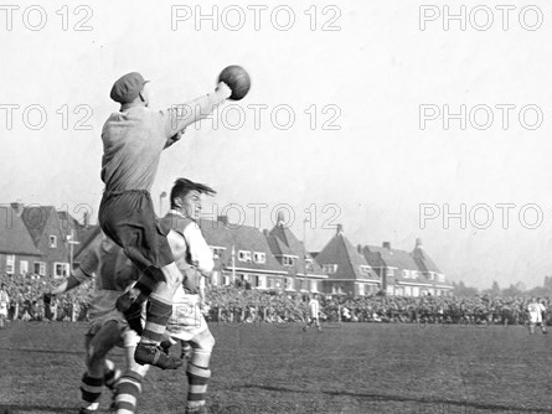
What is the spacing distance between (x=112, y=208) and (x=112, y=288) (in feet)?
7.27

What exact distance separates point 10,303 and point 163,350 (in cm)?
4261

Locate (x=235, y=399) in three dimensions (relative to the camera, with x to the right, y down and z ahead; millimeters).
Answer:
(-432, 2037, 10183)

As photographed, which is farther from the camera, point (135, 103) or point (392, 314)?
point (392, 314)

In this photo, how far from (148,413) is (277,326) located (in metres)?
41.4

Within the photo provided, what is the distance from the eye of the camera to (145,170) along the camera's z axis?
6.50 meters

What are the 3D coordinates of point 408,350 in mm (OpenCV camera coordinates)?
(3254, 3510, 23514)

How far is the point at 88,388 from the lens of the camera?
25.1 ft

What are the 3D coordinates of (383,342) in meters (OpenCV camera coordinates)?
(3.19, 4.01, 28.37)

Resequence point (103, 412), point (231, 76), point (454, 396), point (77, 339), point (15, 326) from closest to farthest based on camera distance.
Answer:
1. point (231, 76)
2. point (103, 412)
3. point (454, 396)
4. point (77, 339)
5. point (15, 326)

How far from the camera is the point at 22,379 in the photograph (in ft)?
39.4

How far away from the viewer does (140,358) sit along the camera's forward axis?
626cm

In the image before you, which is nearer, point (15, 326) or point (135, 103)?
point (135, 103)

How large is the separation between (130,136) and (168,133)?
29cm

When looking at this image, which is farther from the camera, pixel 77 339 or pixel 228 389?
pixel 77 339

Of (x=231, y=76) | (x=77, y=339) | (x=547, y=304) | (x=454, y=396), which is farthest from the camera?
(x=547, y=304)

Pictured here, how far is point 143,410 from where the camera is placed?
8.79 m

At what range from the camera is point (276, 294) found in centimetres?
7076

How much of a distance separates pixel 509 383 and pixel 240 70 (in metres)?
8.37

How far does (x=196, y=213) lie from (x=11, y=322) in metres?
35.8

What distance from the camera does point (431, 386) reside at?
12.6 metres

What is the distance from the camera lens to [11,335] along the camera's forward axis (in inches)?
1108

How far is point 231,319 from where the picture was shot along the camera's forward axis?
5853 cm
